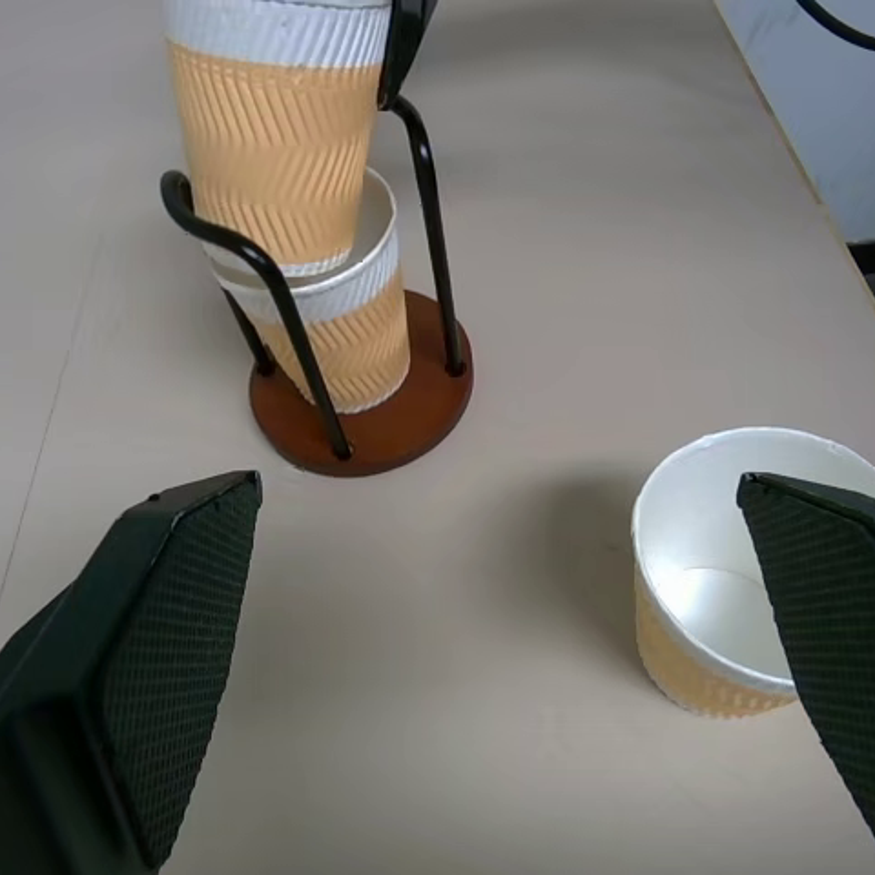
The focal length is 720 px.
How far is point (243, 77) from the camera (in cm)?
19.8
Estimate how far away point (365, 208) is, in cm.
26.8
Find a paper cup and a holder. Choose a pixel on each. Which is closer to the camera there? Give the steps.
Paper cup: pixel (277, 81), depth ≈ 19.8 cm
Holder: pixel (381, 438), depth ≈ 31.9 cm
Compare the depths: 19.8 < 31.9
Closer: paper cup
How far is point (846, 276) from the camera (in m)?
0.337
